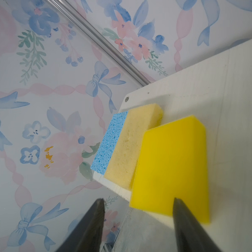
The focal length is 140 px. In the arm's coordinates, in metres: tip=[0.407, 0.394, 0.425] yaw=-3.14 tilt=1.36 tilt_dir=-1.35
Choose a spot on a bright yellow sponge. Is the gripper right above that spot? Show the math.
Bright yellow sponge: pixel (170, 166)
Spot straight below the gripper: (167, 217)
Error right in the picture ≈ 0.012 m
Error up in the picture ≈ 0.036 m
Picture right, in the arm's axes = (cos(yaw), sin(yaw)) = (cos(-3.14), sin(-3.14)) = (-1.000, -0.002)
Picture up, in the arm's axes = (-sin(yaw), cos(yaw)) = (0.002, -1.000)
Move = error right × picture right + error up × picture up = 0.012 × (-1.000, -0.002) + 0.036 × (0.002, -1.000) = (-0.012, -0.036) m
Target = tip + move = (0.407, 0.394) + (-0.012, -0.036) = (0.395, 0.358) m
Distance to move = √((-0.012)² + (-0.036)²) = 0.038 m
Lined up (within 0.02 m)? 0.038 ≥ 0.02, so no
